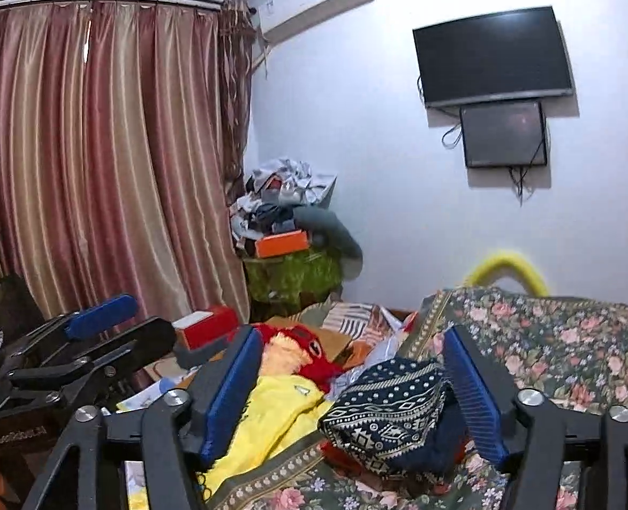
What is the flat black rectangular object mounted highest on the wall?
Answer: A television
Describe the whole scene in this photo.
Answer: A bedroom is seen past dark gripper fingers with blue pads, with clothes and fabric piled on a floral-patterned surface. Striped red and gold curtains hang on the left, and a screen is mounted on the pale wall at the right. More clothes and an orange box are stacked in the corner.
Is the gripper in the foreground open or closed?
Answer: Open
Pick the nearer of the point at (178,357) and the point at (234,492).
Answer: point at (234,492)
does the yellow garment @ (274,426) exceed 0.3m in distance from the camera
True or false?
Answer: true
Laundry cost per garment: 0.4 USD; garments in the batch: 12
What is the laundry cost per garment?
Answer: 0.4 USD
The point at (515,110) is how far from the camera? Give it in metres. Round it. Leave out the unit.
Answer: 1.12
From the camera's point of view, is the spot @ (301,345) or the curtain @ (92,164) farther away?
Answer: curtain
